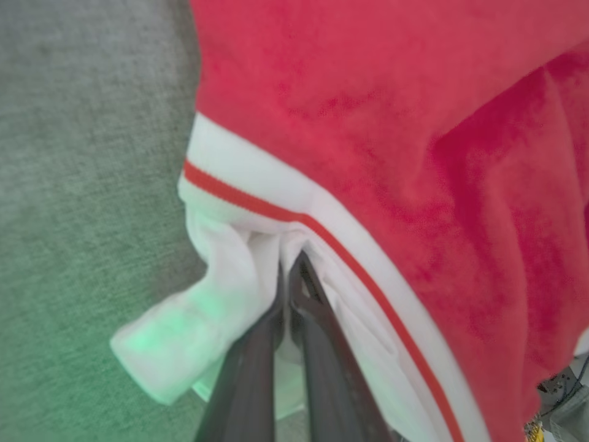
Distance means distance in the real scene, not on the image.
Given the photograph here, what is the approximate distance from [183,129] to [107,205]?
0.093 feet

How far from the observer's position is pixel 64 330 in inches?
3.15

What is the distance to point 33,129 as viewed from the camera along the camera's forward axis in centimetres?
6.9

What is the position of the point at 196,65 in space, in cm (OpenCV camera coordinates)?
(-2.6, -4.1, 7.8)

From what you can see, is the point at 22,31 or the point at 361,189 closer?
the point at 22,31

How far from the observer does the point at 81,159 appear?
0.241 ft

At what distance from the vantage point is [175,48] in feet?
0.248

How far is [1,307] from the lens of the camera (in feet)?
0.244

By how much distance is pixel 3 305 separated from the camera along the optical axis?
7.4cm

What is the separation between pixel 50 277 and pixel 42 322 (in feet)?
0.043

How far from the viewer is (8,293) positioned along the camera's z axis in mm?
74

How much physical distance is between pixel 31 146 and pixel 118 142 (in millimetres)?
20

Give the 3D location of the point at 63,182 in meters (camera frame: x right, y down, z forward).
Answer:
(-0.058, -0.010, 0.073)

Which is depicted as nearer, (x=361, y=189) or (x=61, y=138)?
(x=61, y=138)

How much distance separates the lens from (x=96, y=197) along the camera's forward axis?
0.076 m

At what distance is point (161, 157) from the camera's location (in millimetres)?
79

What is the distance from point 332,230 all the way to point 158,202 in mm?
53

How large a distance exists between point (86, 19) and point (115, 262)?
62 millimetres

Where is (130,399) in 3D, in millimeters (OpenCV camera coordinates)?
(-50, 54, 90)

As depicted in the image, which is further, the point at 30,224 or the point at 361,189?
the point at 361,189
